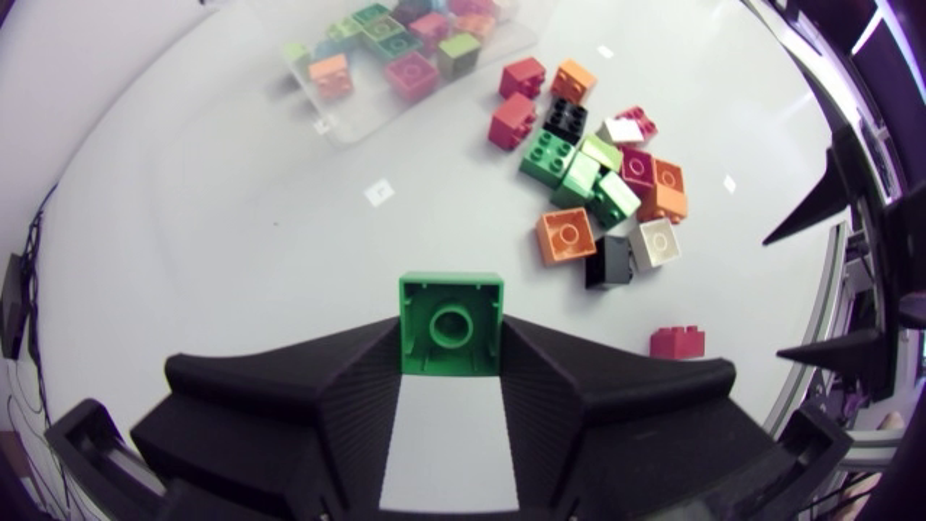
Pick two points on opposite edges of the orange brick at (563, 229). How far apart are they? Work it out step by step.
Physical span ~ 3.3 cm
Opposite edges: (560, 212), (570, 260)
Span in the image = sqrt((570 - 560)**2 + (260 - 212)**2) = 49 px
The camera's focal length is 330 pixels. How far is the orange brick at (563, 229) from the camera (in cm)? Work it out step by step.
Distance from the camera = focal length * physical span / span in the image = 330 * 3.3 / 49 = 22.2 cm
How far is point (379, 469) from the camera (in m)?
0.071
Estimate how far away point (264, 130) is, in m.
0.251
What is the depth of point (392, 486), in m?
0.174
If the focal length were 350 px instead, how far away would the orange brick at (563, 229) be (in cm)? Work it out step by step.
Distance from the camera = focal length * physical span / span in the image = 350 * 3.3 / 49 = 23.6 cm
